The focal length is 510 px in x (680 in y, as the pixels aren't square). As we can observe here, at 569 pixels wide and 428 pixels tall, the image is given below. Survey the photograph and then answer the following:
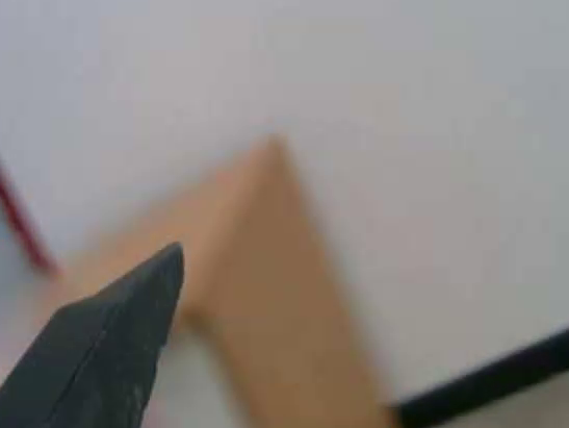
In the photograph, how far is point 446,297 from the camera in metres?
0.781

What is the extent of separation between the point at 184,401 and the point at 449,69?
468 mm

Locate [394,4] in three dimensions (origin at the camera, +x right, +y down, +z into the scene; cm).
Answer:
(14.8, -21.0, 66.0)

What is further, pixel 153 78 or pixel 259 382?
pixel 153 78

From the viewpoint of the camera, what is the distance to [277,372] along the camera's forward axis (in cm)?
48.9

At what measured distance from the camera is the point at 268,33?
69.8 centimetres

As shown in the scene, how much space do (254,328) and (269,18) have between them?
353mm

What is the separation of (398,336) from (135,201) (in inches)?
17.42

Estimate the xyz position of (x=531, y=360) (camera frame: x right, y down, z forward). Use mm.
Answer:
(407, 183, 796)

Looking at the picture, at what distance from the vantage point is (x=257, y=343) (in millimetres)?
473

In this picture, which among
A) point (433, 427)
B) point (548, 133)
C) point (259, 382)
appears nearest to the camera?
point (259, 382)

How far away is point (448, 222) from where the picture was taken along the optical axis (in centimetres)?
74.1

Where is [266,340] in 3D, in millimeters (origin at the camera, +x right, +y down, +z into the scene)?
(-15, 90, 491)

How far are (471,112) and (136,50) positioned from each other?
1.560ft

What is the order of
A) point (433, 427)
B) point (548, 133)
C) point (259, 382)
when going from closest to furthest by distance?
point (259, 382) → point (548, 133) → point (433, 427)

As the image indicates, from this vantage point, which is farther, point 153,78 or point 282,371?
point 153,78

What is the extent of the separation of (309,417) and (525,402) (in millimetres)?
449

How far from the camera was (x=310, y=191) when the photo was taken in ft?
2.462

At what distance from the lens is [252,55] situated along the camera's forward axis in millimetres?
711

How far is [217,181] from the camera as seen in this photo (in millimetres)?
687

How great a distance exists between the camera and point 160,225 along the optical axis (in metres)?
0.665

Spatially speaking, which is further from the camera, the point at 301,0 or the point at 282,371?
the point at 301,0

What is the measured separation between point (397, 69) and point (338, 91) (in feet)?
0.281
